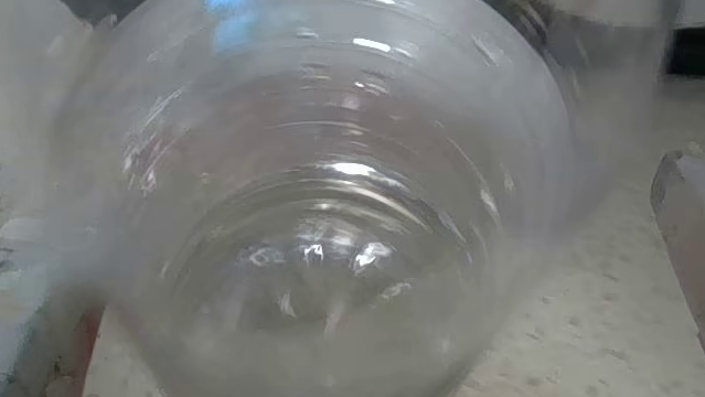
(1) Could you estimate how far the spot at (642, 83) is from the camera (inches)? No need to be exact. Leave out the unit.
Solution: 9
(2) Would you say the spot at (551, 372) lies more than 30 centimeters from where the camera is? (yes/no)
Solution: no
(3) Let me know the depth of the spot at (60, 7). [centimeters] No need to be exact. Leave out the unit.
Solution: 27
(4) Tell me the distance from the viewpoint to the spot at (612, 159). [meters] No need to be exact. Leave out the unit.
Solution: 0.21
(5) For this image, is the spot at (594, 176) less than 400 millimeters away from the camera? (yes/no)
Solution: yes
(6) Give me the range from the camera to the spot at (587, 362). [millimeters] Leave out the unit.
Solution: 181
